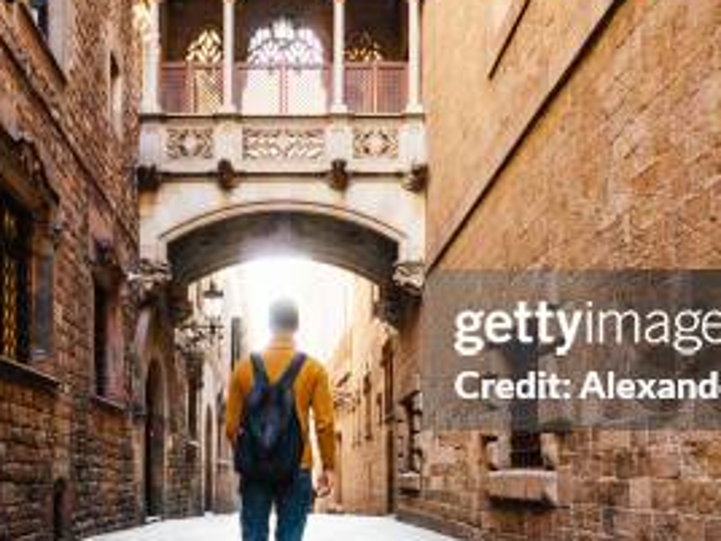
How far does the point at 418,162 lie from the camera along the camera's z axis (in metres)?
16.5

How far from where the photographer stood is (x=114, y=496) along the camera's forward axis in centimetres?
1383

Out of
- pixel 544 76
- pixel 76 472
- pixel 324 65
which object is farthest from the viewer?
pixel 324 65

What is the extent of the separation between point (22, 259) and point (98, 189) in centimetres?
298

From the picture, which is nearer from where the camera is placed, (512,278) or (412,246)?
(512,278)

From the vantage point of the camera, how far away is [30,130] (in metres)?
9.46

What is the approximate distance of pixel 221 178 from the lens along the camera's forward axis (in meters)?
16.6

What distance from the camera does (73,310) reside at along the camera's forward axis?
11.6 metres

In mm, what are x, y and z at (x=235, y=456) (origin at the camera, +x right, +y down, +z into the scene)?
(-560, 818, 5296)

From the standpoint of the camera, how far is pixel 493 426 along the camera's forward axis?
10962mm

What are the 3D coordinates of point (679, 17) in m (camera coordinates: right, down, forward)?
(1.58, -1.26, 5.90)

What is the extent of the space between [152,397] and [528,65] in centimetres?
1064

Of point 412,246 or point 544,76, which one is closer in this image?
point 544,76

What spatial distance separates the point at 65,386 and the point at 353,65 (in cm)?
777

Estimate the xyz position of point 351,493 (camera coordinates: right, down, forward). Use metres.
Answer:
(-0.28, 5.63, 30.61)

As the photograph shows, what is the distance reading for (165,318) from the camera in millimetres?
19180

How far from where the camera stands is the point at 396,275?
55.6 ft

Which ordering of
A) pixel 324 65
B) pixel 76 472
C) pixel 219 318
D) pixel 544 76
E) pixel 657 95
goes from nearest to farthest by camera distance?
1. pixel 657 95
2. pixel 544 76
3. pixel 76 472
4. pixel 324 65
5. pixel 219 318

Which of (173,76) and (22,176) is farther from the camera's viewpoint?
(173,76)

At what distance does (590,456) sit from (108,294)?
8306 mm

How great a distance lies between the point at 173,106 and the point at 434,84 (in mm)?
4090

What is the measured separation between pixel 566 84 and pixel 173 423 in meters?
13.3

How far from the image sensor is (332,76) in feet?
56.8
